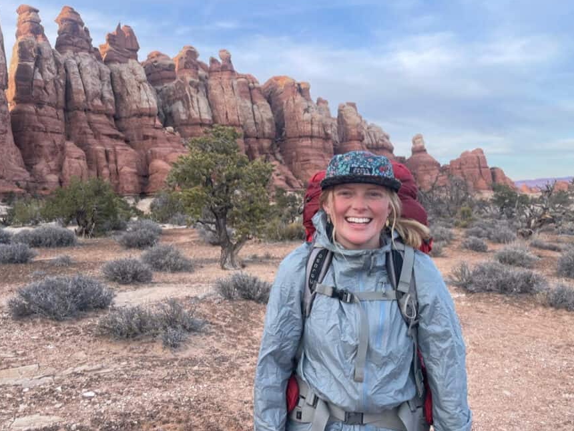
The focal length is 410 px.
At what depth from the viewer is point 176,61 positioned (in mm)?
59147

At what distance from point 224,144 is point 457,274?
6.72 m

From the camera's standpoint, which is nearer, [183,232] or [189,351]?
[189,351]

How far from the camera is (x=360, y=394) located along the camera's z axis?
4.86 ft

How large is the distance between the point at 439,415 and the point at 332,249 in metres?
0.72

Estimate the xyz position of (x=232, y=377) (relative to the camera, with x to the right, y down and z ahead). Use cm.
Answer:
(-54, 160, 415)

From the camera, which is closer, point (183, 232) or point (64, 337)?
point (64, 337)

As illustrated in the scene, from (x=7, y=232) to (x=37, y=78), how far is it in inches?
1357

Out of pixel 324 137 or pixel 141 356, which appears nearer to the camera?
pixel 141 356

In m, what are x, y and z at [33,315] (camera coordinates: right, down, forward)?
(-3.20, 1.26, 5.27)

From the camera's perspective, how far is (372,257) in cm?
157

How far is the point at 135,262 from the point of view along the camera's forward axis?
809 centimetres

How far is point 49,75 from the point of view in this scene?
137 feet

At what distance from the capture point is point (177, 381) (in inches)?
154

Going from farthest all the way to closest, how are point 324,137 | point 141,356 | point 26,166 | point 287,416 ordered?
point 324,137
point 26,166
point 141,356
point 287,416

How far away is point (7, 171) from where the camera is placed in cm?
3660

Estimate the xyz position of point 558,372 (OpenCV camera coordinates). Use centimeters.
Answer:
(291, 168, 445)

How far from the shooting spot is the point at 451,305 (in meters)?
1.54

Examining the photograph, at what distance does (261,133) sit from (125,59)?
20208mm

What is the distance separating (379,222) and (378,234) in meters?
0.06

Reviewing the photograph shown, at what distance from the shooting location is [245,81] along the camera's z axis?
63.1 m

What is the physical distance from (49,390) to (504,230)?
53.3 ft

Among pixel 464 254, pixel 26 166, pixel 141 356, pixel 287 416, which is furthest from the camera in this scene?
pixel 26 166
